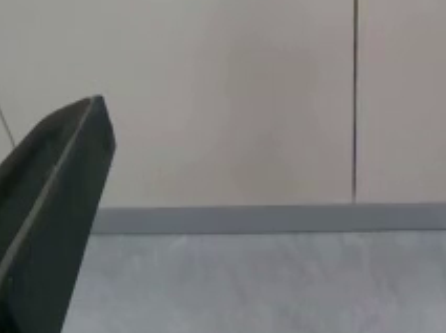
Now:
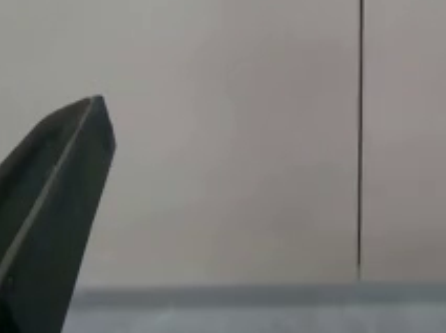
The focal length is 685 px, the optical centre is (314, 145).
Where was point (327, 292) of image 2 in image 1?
[326, 221]
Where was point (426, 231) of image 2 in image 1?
[413, 153]
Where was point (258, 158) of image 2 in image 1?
[267, 80]
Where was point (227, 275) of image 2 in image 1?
[237, 195]
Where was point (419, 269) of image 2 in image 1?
[408, 191]
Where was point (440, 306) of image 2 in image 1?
[428, 235]
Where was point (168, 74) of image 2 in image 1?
[191, 0]
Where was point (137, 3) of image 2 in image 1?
out of view
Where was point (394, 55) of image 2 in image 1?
out of view
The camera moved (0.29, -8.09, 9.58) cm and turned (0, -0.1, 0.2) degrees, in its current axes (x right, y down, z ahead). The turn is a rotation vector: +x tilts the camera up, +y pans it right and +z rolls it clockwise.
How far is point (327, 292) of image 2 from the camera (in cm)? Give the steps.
Match in image 1: (326, 221)
Lens distortion: small
Corrected for the turn = (326, 221) rotated by (0, 0.1, -0.2) degrees = (327, 221)
Disparity in y = 221 - 292 = -71 px
Pixels from centre = 221 - 145 = 76 px
Depth = (focal length * move down - pixels from centre * move ahead) / disparity = (685 * (-8.09) - 76 * 9.58) / (-71) = (-5541.65 - 728.08) / (-71) = -6269.73 / (-71) = 88.3 cm
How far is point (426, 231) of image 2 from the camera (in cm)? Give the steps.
Match in image 1: (413, 153)
Lens distortion: small
Corrected for the turn = (413, 153) rotated by (0, 0.1, -0.2) degrees = (414, 153)
Disparity in y = 153 - 231 = -78 px
Pixels from centre = 153 - 145 = 8 px
Depth = (focal length * move down - pixels from centre * move ahead) / disparity = (685 * (-8.09) - 8 * 9.58) / (-78) = (-5541.65 - 76.64) / (-78) = -5618.29 / (-78) = 72.0 cm
